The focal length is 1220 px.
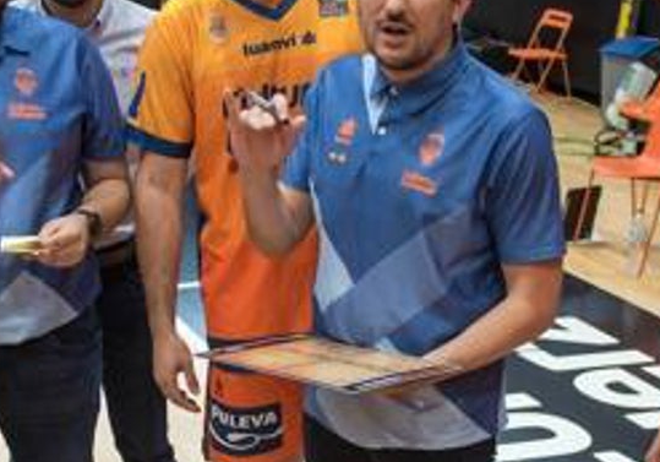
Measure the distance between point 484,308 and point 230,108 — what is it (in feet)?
2.06

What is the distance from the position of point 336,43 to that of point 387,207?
0.69 meters

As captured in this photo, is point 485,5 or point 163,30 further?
point 485,5

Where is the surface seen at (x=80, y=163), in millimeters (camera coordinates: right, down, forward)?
(-574, -155, 2771)

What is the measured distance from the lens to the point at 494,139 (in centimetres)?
229

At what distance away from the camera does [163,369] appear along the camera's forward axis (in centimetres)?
288

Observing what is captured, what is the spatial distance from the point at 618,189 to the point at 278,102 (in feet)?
19.1

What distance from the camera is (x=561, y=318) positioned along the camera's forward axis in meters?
5.62

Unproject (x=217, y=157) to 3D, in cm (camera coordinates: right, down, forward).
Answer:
(-27, -17, 288)

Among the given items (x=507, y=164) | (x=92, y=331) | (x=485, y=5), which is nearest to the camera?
(x=507, y=164)

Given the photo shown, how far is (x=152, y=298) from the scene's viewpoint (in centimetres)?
288

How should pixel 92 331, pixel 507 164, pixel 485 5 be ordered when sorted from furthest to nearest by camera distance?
pixel 485 5, pixel 92 331, pixel 507 164

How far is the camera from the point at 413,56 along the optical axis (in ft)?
7.73

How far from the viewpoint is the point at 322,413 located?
2.47m

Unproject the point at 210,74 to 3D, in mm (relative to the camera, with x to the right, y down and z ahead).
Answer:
(-280, -365, 2832)

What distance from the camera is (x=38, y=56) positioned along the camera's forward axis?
2.64m

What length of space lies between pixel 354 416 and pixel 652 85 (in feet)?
21.6

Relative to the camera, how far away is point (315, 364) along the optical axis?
7.31 ft

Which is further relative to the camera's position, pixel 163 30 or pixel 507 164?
pixel 163 30

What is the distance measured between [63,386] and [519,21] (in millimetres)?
9443

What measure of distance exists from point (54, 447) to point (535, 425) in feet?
7.41

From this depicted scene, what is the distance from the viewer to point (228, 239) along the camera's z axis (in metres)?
2.91

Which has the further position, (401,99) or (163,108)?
(163,108)
